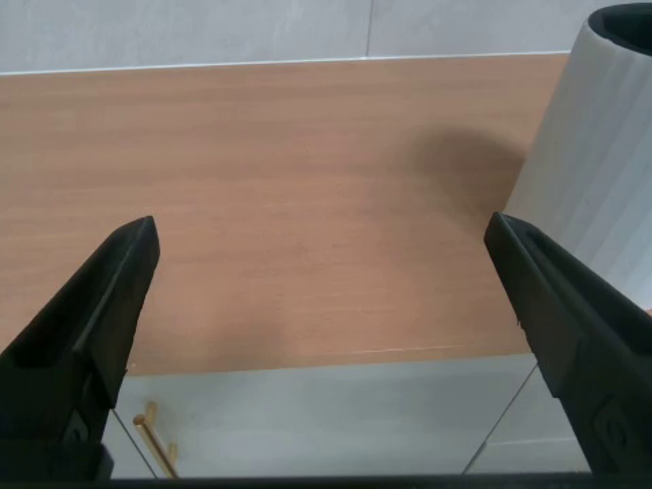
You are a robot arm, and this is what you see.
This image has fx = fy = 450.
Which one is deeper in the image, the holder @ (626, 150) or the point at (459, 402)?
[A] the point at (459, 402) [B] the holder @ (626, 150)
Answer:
[A] the point at (459, 402)
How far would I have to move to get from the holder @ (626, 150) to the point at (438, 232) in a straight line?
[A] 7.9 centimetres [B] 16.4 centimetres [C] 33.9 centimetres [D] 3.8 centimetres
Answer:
[B] 16.4 centimetres
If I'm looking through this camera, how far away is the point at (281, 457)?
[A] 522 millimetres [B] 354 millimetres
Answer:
[A] 522 millimetres
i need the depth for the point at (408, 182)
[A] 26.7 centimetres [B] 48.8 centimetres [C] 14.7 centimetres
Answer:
[B] 48.8 centimetres
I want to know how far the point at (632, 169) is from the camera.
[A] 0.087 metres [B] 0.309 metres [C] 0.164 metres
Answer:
[B] 0.309 metres
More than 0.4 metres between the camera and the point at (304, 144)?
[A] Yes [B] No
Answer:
[A] Yes
